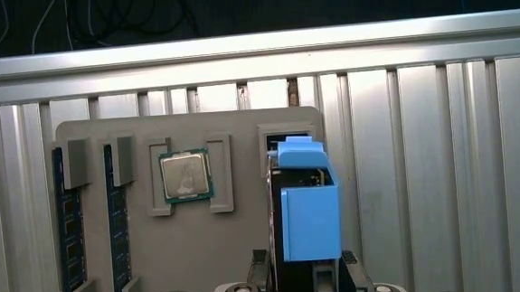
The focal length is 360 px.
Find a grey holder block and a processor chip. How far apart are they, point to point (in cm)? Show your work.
Grey holder block: at (217, 140), depth ≈ 26.8 cm
Processor chip: at (187, 182), depth ≈ 26.5 cm
Difference in the image plane ≈ 3.8 cm
Depth difference = 26.8 - 26.5 = 0.3 cm
Total distance = sqrt(difference in the image plane^2 + depth difference^2) = sqrt(3.8^2 + 0.3^2) = 3.8 cm
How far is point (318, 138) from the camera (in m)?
0.279
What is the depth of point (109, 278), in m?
0.278
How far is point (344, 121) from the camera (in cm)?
28.5
